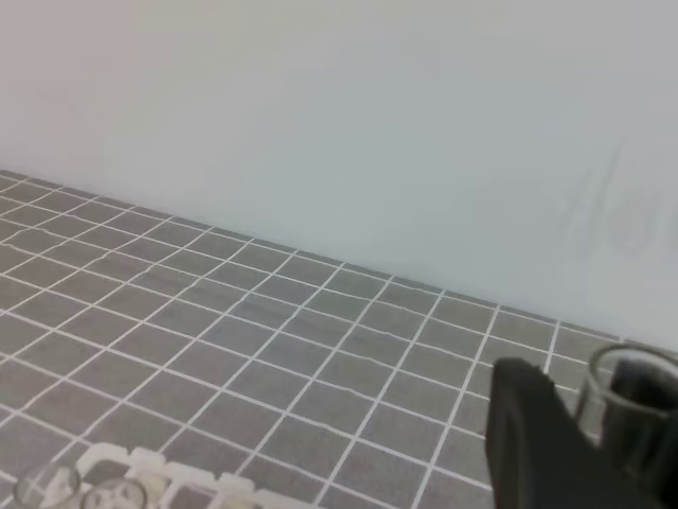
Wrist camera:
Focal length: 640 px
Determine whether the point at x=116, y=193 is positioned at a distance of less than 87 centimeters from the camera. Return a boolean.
true
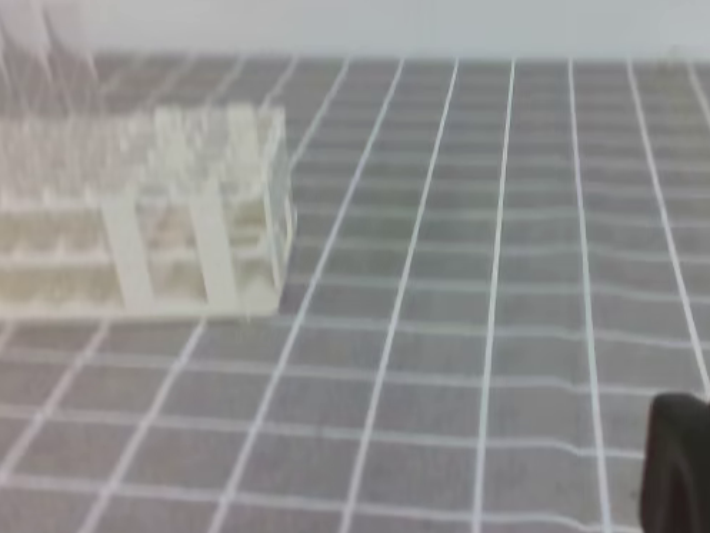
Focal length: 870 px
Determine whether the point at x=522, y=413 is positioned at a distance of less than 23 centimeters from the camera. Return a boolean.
false
